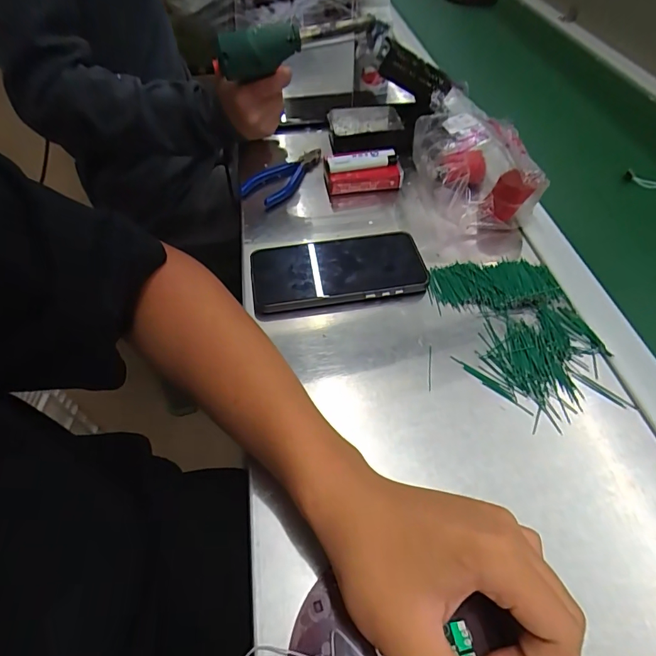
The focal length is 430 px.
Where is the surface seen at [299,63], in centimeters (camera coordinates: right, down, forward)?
(-3.5, -32.0, 52.2)

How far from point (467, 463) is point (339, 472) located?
0.371 ft

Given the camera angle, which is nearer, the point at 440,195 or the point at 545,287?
the point at 545,287

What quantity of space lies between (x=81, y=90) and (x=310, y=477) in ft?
1.91

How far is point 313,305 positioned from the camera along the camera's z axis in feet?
1.29

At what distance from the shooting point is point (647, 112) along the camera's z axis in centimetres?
67.9

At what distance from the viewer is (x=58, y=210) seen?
275 millimetres

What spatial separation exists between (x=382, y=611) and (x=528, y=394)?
0.681 ft

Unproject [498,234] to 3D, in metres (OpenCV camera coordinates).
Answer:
(0.186, -0.102, 0.469)

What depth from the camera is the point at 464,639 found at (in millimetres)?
222

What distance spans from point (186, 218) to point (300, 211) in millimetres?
232

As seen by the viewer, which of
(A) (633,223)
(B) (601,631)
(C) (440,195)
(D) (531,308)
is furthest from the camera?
(A) (633,223)

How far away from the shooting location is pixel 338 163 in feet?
1.61

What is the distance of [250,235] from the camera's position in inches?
18.22

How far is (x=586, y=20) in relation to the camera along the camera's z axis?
861 mm

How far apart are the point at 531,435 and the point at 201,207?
0.62m

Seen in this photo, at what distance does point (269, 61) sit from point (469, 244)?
314mm

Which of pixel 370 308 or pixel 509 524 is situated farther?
pixel 370 308

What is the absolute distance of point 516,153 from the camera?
1.503 ft

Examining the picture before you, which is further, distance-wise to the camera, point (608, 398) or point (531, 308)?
point (531, 308)

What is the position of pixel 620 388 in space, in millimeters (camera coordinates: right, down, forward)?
(232, 48, 340)

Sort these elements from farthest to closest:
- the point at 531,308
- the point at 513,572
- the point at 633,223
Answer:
the point at 633,223 → the point at 531,308 → the point at 513,572

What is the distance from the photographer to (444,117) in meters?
0.48
